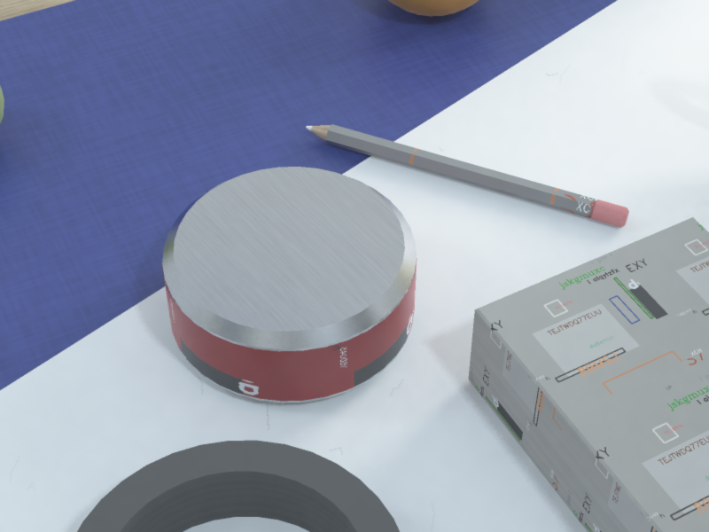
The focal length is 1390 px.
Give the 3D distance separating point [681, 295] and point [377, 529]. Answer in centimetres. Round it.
13 cm
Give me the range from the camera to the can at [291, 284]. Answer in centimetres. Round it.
45 cm
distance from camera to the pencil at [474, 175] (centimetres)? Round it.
53 cm
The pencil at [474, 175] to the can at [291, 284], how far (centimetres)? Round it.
11 cm
